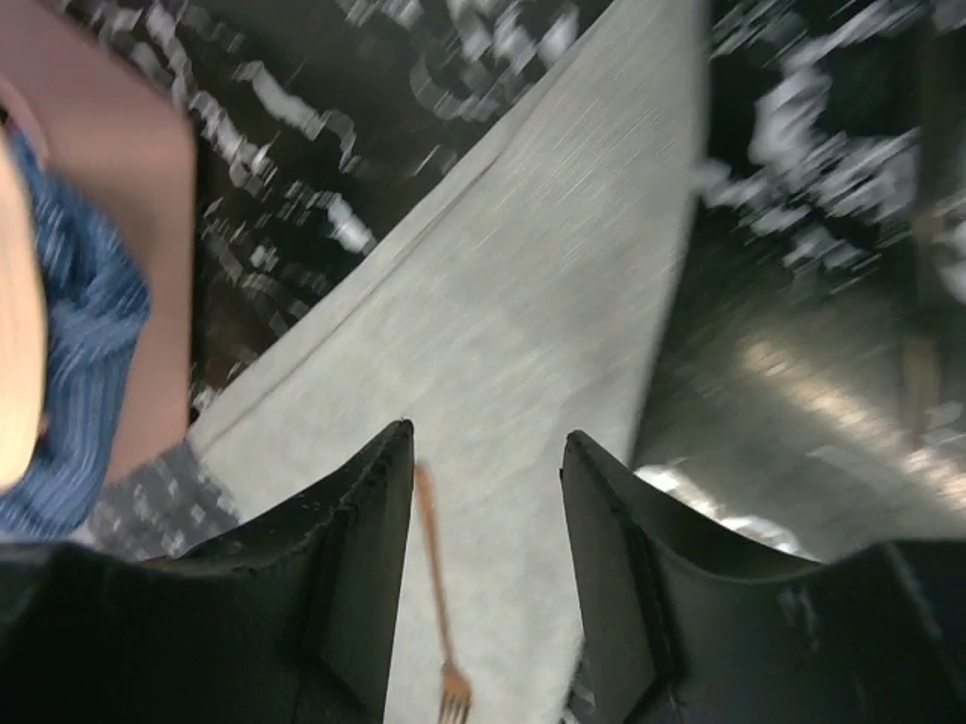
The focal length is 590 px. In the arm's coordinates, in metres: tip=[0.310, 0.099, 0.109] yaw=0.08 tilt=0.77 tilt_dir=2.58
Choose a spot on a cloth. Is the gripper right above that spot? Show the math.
Cloth: pixel (95, 290)
Where the gripper would land: (637, 335)
Offset right in the image ≈ -0.241 m
Offset up in the image ≈ -0.006 m, after correcting for the viewing angle (in raw pixels, the point is above the landing spot)
Image right, in the arm's axes = (cos(yaw), sin(yaw)) = (cos(0.08), sin(0.08)) = (0.997, 0.080)
Image up, in the arm's axes = (-sin(yaw), cos(yaw)) = (-0.080, 0.997)
Move = offset right × image right + offset up × image up = -0.241 × (0.997, 0.080) + (-0.006) × (-0.080, 0.997) = (-0.240, -0.025) m
New position = tip + move = (0.310, 0.099) + (-0.240, -0.025) = (0.070, 0.074) m
Distance to move = √((-0.240)² + (-0.025)²) = 0.241 m
Lined up (within 0.02 m)? 0.241 ≥ 0.02, so no
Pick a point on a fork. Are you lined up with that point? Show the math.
Fork: pixel (458, 693)
Where the gripper would land: (637, 335)
Offset right in the image ≈ -0.097 m
Offset up in the image ≈ -0.278 m
Image right, in the arm's axes = (cos(yaw), sin(yaw)) = (cos(0.08), sin(0.08)) = (0.997, 0.080)
Image up, in the arm's axes = (-sin(yaw), cos(yaw)) = (-0.080, 0.997)
Move = offset right × image right + offset up × image up = -0.097 × (0.997, 0.080) + (-0.278) × (-0.080, 0.997) = (-0.074, -0.285) m
New position = tip + move = (0.310, 0.099) + (-0.074, -0.285) = (0.236, -0.186) m
Distance to move = √((-0.074)² + (-0.285)²) = 0.294 m
Lined up (within 0.02 m)? 0.294 ≥ 0.02, so no
